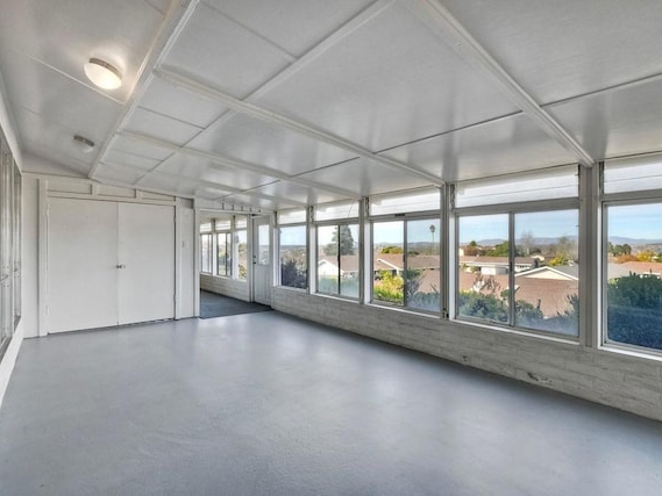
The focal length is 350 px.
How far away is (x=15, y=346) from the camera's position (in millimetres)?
4597

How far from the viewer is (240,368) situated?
4.30 metres

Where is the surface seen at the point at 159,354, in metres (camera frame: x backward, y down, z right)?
(-4.89, 1.46, -2.33)

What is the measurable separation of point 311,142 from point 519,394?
3323 millimetres

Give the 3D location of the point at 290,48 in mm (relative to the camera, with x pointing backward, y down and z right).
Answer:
(-2063, -1167, -235)

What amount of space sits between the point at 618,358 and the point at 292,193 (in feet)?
16.5

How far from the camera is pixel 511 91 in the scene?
2177 mm

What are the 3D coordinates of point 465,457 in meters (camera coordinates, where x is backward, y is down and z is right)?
(-2.49, 1.49, 0.96)

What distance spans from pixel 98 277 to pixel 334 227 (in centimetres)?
437

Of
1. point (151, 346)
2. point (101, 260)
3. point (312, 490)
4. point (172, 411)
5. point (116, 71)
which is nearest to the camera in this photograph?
point (312, 490)

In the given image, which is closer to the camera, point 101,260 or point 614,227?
point 614,227

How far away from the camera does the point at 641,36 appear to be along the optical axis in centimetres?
166

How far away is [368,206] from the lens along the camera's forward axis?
20.0 feet

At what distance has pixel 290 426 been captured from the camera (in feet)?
9.53

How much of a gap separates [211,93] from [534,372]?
4.20m

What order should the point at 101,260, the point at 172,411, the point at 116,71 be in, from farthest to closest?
the point at 101,260 → the point at 172,411 → the point at 116,71

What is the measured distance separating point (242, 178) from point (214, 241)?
21.9 ft

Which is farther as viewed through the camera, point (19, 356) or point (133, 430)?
point (19, 356)

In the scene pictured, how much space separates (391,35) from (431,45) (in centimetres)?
23

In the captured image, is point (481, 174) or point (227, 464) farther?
point (481, 174)

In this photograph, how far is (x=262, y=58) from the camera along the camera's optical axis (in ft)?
7.27

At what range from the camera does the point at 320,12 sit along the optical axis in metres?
1.76

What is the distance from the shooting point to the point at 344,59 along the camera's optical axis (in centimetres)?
212
